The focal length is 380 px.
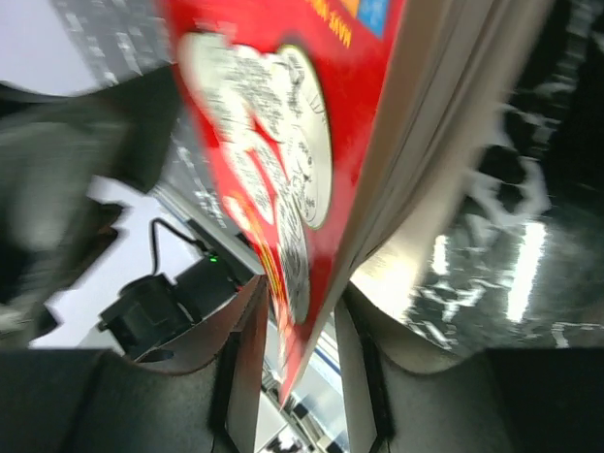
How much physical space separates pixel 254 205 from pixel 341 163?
75 millimetres

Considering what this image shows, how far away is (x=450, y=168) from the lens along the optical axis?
11.6cm

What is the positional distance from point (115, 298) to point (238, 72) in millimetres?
731

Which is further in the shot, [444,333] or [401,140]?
[444,333]

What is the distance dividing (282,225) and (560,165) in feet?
0.284

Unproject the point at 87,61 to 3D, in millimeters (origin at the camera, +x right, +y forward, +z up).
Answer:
(-272, 482, 209)

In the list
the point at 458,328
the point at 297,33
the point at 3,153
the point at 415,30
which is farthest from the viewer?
the point at 458,328

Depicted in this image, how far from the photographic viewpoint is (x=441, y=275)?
0.497 feet

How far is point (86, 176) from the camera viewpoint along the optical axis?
12.0cm

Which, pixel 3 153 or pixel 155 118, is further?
pixel 155 118

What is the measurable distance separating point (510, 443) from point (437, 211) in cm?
11.0

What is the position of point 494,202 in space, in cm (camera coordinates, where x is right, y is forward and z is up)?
(5.6, 11.0, 0.7)

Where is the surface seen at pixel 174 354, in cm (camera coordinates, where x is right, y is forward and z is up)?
(-2.4, 7.2, -2.5)

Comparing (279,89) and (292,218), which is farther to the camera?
(292,218)

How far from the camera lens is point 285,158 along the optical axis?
12.0 cm

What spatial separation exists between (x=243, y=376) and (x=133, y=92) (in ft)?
0.477

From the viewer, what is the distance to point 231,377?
2.96 inches

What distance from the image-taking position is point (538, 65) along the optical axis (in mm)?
81

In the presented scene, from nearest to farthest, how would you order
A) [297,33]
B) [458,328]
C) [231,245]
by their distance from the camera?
[297,33] → [458,328] → [231,245]

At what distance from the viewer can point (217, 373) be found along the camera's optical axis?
6.5 cm

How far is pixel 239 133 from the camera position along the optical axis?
0.145 metres

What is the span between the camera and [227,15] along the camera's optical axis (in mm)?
115

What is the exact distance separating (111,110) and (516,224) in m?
0.124
